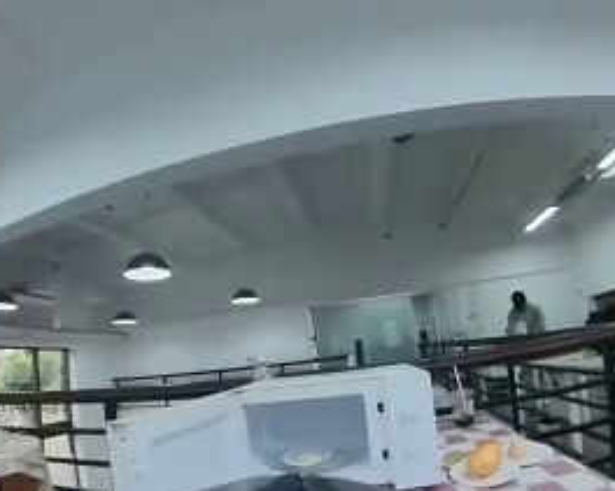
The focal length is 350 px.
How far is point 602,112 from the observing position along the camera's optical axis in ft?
5.33

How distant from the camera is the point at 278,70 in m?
1.85

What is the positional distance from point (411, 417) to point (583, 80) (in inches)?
79.26

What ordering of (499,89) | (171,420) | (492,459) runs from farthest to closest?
(499,89)
(492,459)
(171,420)

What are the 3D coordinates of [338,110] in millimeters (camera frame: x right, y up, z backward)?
(157, 678, -1727)

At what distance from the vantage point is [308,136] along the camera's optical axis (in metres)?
1.77

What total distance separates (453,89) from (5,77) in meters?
3.28

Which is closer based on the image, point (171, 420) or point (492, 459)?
point (171, 420)

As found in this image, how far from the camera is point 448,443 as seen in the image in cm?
87.3

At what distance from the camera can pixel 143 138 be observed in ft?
6.25

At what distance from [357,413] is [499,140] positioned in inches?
146.13

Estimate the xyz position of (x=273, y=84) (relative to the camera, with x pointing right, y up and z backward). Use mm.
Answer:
(-177, 868, -1834)

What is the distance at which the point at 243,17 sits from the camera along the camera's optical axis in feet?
6.54

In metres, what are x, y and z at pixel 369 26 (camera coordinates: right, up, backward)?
(0.345, 1.238, -1.841)

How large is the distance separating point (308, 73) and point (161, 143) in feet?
2.90

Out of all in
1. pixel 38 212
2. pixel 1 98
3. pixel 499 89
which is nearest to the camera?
pixel 499 89

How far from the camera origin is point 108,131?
197.5cm

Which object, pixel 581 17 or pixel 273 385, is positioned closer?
pixel 273 385

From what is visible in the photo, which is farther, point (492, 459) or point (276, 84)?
point (276, 84)

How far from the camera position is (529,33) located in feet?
5.54

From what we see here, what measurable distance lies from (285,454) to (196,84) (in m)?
1.95

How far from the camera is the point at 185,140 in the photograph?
72.55 inches

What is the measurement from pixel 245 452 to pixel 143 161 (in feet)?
5.56
